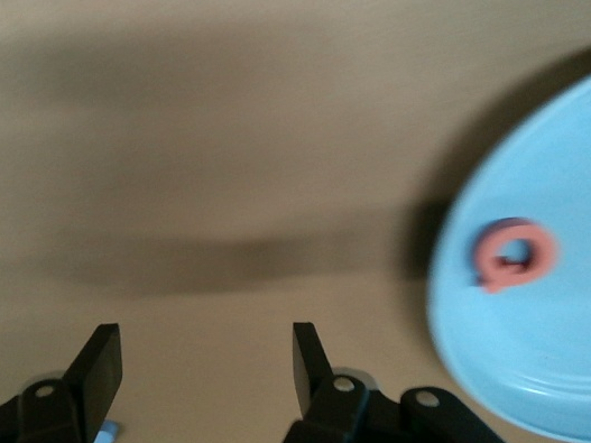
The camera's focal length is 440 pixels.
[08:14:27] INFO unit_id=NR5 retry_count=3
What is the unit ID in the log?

The unit ID is NR5.

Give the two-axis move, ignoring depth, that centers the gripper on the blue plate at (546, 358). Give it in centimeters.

Shift 17.0 centimeters to the right and 3.7 centimeters down.

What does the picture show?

A black gripper is above a beige surface, with a light blue plate holding a pinkish-red ring-shaped piece at the right.

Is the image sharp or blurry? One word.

Blurry

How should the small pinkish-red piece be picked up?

Grip it gently by its outer edges, without pushing down on what's under it.

